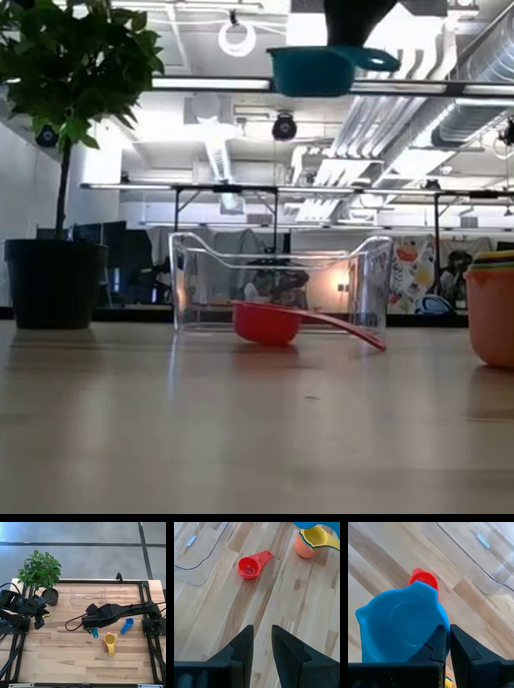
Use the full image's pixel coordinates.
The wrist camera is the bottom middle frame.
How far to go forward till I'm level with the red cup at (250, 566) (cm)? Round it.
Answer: 34 cm ahead.
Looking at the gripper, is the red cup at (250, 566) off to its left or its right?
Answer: Should be left.
